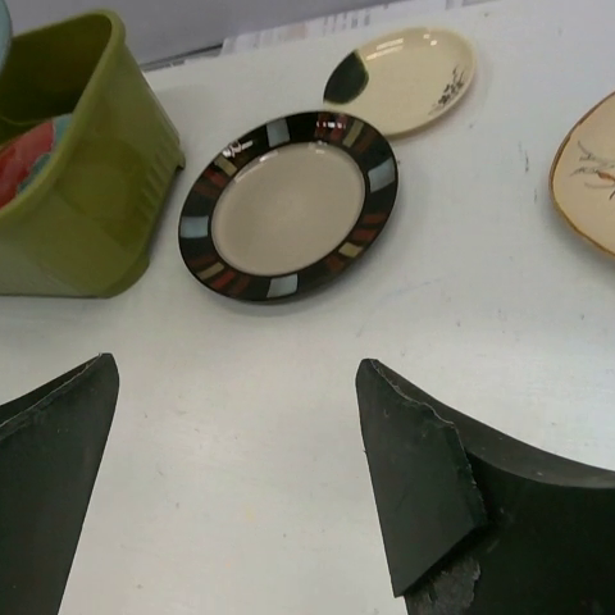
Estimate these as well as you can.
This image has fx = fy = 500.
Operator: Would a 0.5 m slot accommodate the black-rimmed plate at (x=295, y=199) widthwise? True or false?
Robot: True
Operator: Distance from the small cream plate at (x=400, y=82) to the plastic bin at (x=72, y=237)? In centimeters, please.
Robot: 37 cm
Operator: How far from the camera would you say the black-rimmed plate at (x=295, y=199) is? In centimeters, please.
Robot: 50 cm
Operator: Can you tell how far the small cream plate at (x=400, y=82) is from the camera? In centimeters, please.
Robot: 52 cm
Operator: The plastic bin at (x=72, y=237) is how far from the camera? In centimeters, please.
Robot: 46 cm
